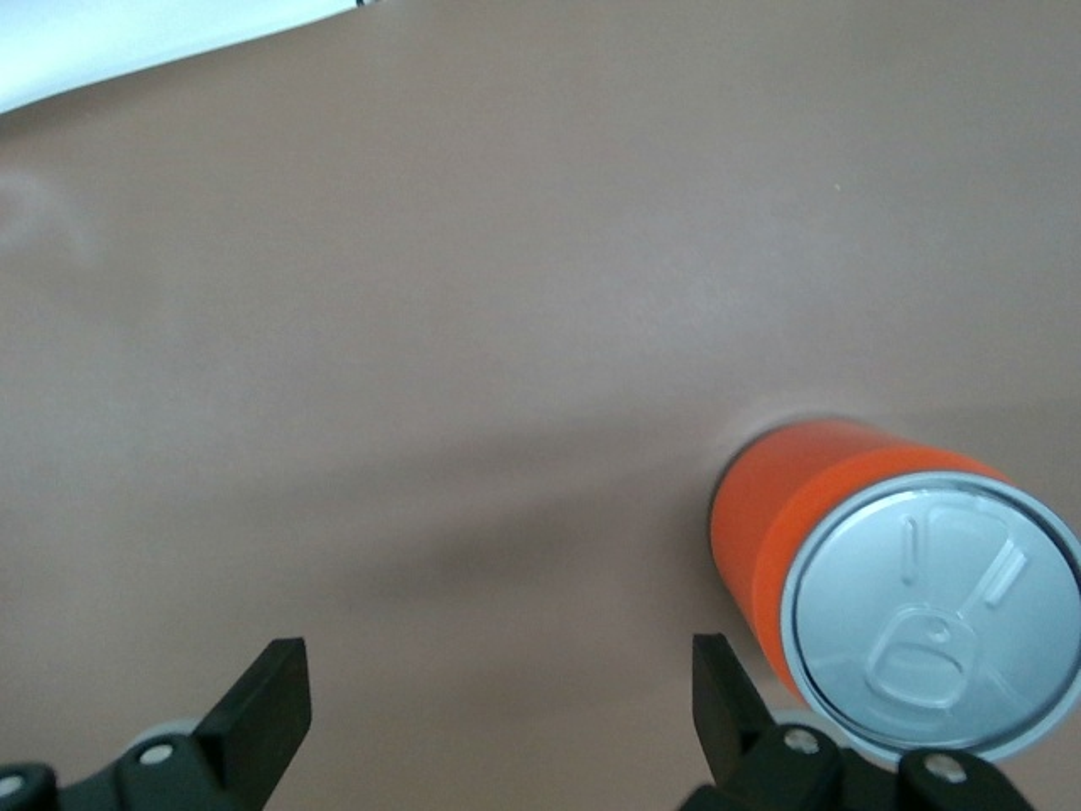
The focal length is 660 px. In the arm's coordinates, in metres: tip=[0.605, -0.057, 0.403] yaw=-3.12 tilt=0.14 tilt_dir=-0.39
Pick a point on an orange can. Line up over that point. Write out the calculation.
Orange can: pixel (902, 583)
Where the gripper would land: (589, 447)
Offset right in the image ~ 0.181 m
Offset up in the image ~ -0.050 m
Image right, in the arm's axes = (cos(yaw), sin(yaw)) = (cos(-3.12), sin(-3.12)) = (-1.000, -0.022)
Image up, in the arm's axes = (-sin(yaw), cos(yaw)) = (0.022, -1.000)
Move = offset right * image right + offset up * image up = 0.181 * (-1.000, -0.022) + (-0.050) * (0.022, -1.000) = (-0.182, 0.046) m
New position = tip + move = (0.605, -0.057) + (-0.182, 0.046) = (0.423, -0.011) m
Length of the move = sqrt((-0.182)**2 + 0.046**2) = 0.188 m
Lined up before the move (within 0.02 m)? 0.188 >= 0.02, so no
